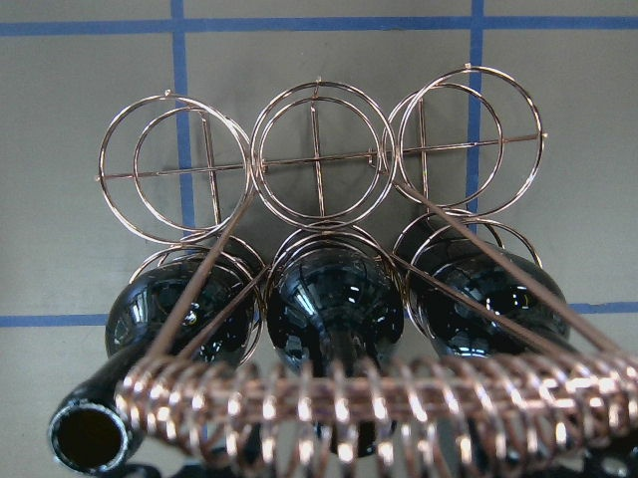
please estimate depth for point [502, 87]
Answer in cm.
That's 37.5 cm.
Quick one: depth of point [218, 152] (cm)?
It's about 37.7 cm away.
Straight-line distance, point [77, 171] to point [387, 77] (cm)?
Roughly 26.5 cm.
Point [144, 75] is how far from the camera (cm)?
Maybe 36.7 cm.
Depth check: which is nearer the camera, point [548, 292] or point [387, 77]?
Point [548, 292] is nearer the lens.
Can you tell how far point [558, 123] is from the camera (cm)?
That's 38.1 cm.
